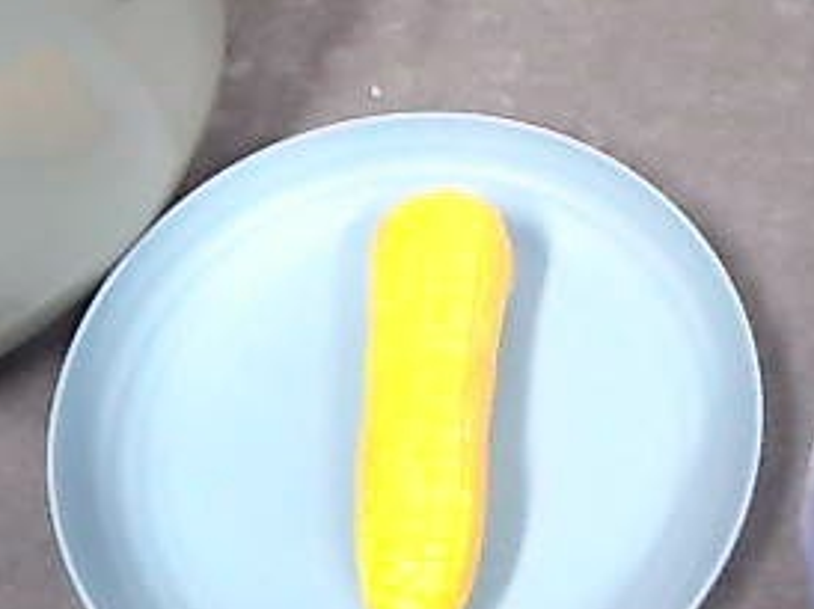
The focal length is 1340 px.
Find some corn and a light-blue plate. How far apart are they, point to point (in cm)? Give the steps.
Corn: at (438, 253), depth ~ 37.7 cm
Light-blue plate: at (206, 402), depth ~ 40.6 cm
Difference in the image plane ~ 8.2 cm
Depth difference = 40.6 - 37.7 = 2.9 cm
Distance = sqrt(difference in the image plane**2 + depth difference**2) = sqrt(8.2**2 + 2.9**2) = 8.7 cm
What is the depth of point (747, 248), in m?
0.405
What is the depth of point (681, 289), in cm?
38.7
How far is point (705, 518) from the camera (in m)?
0.348
